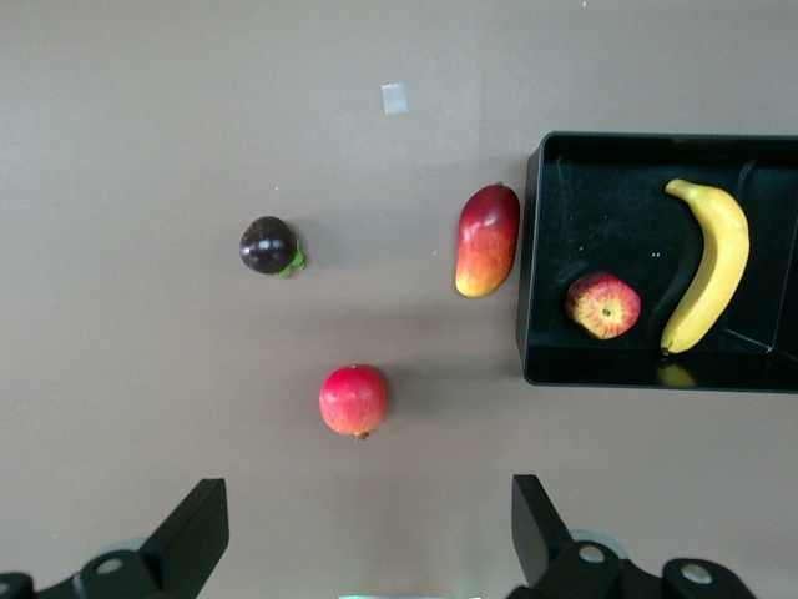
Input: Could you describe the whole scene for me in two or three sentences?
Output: Seen from above, a plain greyish-beige surface holds a black tray on the right with a yellow banana and a red and yellow apple inside. To the left of the tray lie a red and yellow mango, a pinkish-red pomegranate and a small dark purple eggplant-like item with a green stem end. Two black gripper fingers reach in from the bottom of the picture.
Input: From this vantage point, how far off is the pomegranate located at (355, 399), in centimetres?
Output: In this image, the depth of the pomegranate located at (355, 399) is roughly 52.1 cm.
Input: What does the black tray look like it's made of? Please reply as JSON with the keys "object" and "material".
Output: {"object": "black tray", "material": "plastic"}
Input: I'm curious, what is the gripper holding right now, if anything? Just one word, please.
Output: Nothing
Input: check: width of the pomegranate located at (355, 399) < 6 cm? Return a boolean.
Output: False
